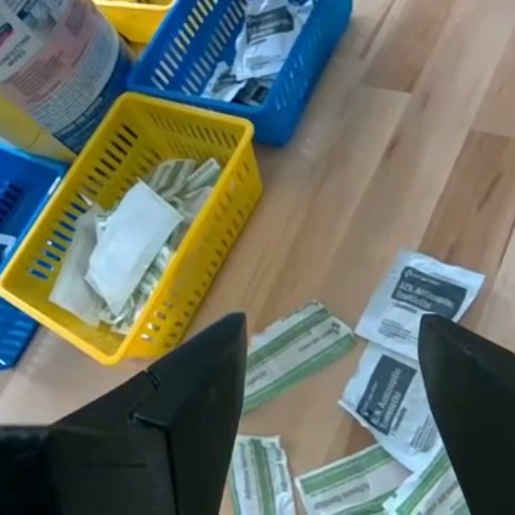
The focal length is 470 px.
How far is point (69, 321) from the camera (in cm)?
26.4
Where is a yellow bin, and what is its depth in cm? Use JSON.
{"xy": [153, 129], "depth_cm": 32.2}
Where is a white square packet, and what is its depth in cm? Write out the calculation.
Pixel: (427, 286)
Endpoints: (396, 350), (440, 263)
Apparent size = √((440 - 396)² + (350 - 263)²) = 97 px
Actual size ≈ 5.3 cm
Depth = focal length × actual size / apparent size = 470 × 5.3 / 97 = 25.7 cm
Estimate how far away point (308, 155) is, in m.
0.31
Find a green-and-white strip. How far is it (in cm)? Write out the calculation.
Pixel: (309, 338)
Endpoints: (270, 327), (302, 378)
Apparent size = √((302 - 270)² + (378 - 327)²) = 60 px
Actual size ≈ 3.4 cm
Depth = focal length × actual size / apparent size = 470 × 3.4 / 60 = 26.6 cm
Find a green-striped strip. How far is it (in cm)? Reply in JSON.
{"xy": [344, 344], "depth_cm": 25.4}
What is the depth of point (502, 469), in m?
0.07
